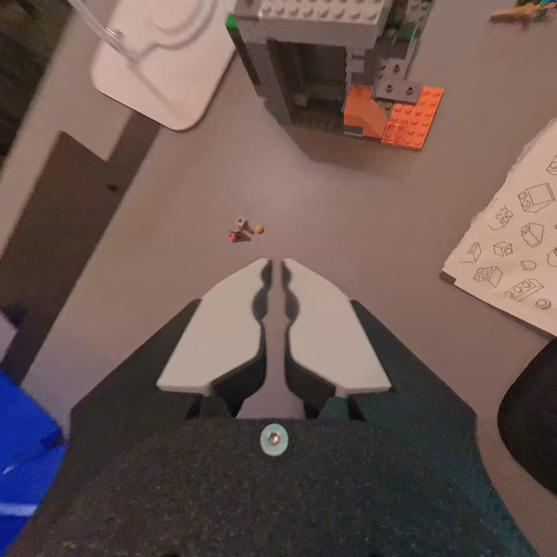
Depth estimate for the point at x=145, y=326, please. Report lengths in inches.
10.3
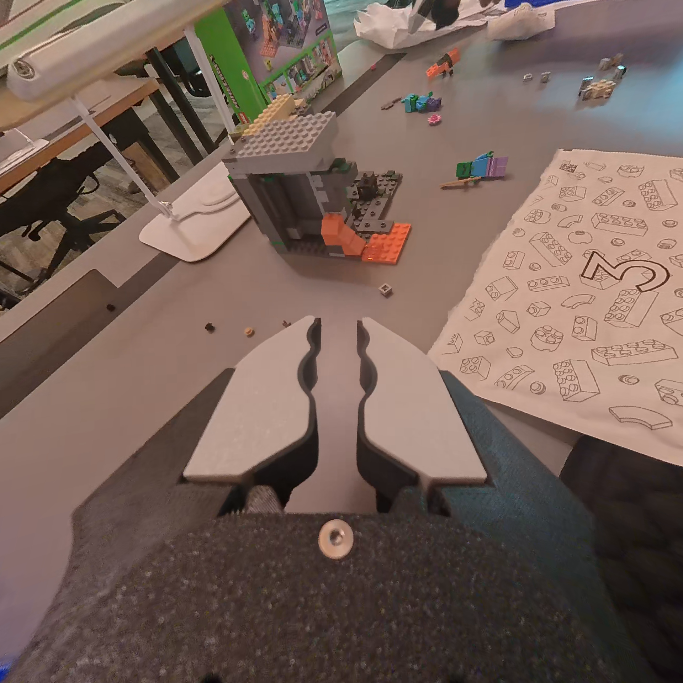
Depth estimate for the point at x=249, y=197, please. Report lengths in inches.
9.7
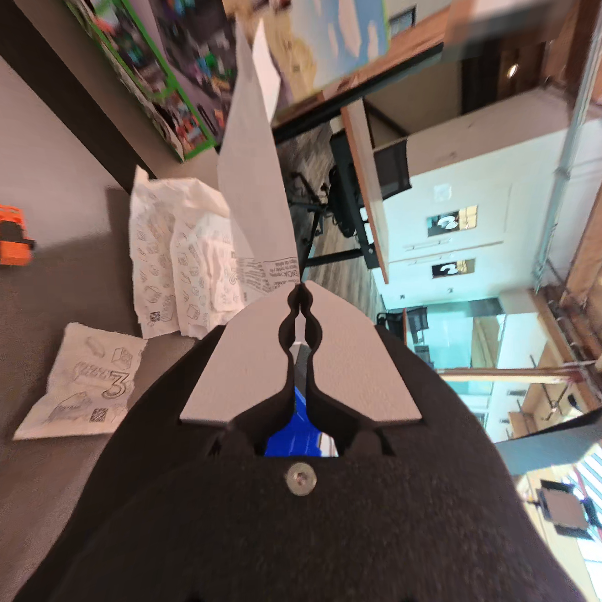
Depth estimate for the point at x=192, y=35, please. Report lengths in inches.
9.5
